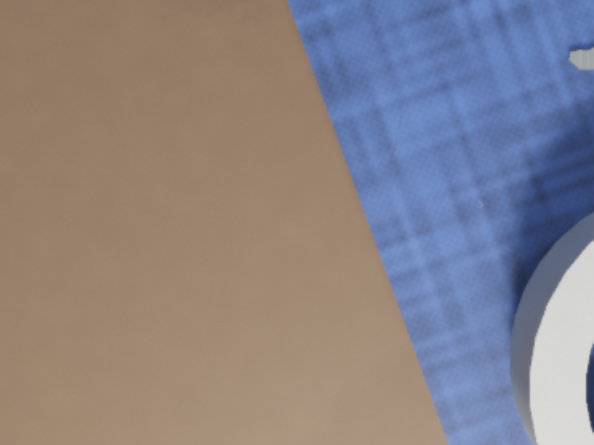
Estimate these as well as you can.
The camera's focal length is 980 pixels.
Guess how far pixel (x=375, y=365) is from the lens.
~299 millimetres
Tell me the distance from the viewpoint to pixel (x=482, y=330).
~294 millimetres
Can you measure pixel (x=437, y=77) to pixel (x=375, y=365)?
~90 millimetres
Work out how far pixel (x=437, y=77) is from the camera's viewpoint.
~295 millimetres
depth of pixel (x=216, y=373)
~304 millimetres
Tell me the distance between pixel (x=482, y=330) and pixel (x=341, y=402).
~49 millimetres
